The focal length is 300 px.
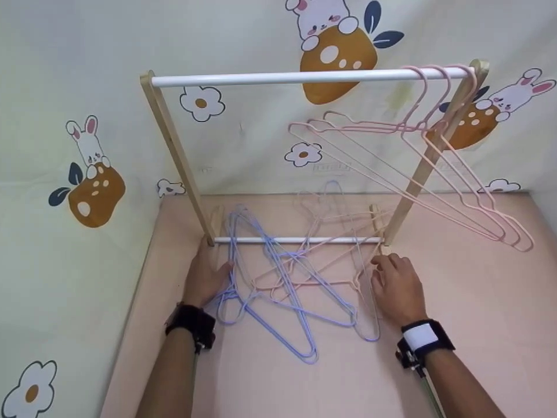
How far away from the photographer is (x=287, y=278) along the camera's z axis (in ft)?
2.273

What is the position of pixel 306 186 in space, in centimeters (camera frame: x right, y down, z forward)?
(7.4, -6.1, 81.1)

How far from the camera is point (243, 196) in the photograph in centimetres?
83.5

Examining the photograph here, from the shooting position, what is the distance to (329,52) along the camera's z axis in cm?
49.2

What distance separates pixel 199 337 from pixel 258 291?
17.0 cm

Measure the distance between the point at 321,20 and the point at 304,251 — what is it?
468 mm

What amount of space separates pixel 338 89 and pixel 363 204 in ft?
1.228

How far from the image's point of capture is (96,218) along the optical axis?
1.798 feet

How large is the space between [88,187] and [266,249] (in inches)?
15.77

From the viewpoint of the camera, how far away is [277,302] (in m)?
0.670

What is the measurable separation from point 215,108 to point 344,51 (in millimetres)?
253

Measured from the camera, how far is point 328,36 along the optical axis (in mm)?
482

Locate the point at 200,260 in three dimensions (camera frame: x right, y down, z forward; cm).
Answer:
(-18.0, 11.8, 68.7)

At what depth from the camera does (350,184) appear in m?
0.824

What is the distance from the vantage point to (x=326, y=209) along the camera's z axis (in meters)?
0.816

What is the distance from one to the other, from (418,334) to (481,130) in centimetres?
42.9

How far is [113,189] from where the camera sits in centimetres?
57.6

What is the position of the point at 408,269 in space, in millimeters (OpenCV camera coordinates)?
(253, 118, 603)
